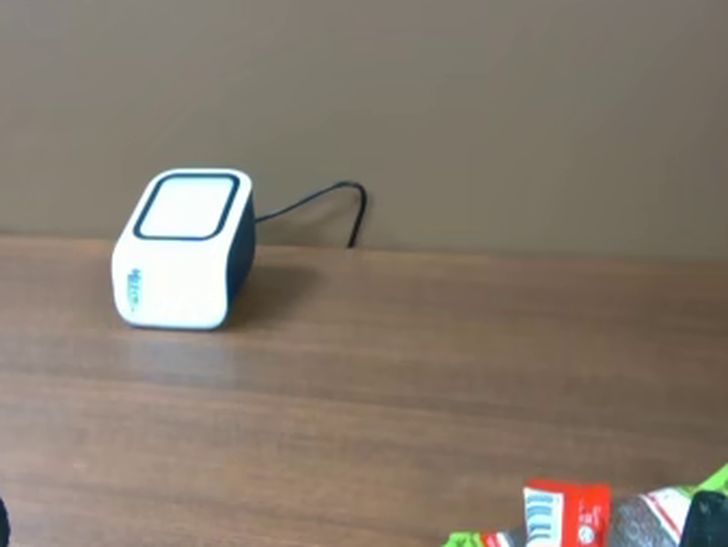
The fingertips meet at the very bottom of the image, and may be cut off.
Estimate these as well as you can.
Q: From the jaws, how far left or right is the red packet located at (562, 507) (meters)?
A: Right by 0.085 m.
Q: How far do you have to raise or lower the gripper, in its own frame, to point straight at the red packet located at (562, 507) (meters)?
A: Down by 0.128 m.
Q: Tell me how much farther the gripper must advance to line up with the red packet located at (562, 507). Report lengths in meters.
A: 0.139 m.
